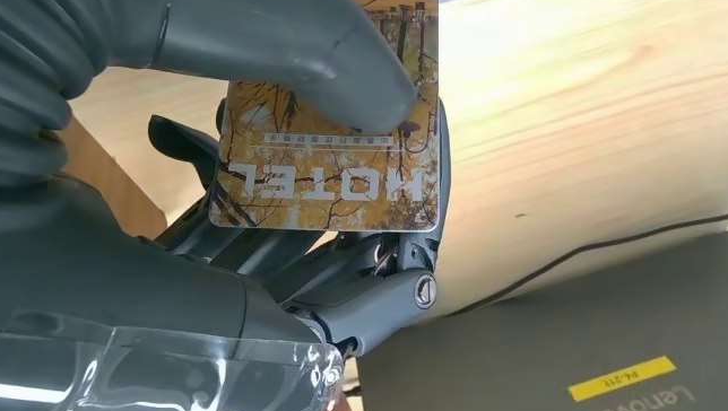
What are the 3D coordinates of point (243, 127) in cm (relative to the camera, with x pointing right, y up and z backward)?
(-3.0, 2.0, -12.4)

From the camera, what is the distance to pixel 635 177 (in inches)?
12.13

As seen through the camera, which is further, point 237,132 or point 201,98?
point 201,98

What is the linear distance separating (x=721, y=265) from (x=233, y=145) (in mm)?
381

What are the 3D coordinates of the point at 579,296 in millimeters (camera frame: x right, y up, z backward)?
(164, -69, -362)

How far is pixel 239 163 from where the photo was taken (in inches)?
4.84

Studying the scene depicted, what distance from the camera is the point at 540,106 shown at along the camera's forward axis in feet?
0.830

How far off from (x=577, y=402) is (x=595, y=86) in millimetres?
191

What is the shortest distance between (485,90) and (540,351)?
0.194 metres

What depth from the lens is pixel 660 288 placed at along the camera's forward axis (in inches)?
13.62

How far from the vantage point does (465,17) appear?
210 millimetres

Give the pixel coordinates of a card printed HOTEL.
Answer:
(328, 125)

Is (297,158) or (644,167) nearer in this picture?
(297,158)

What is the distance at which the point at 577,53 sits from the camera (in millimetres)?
234

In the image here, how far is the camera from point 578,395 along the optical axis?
29.7 cm

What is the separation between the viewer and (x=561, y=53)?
23.2cm

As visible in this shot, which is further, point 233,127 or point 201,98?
point 201,98
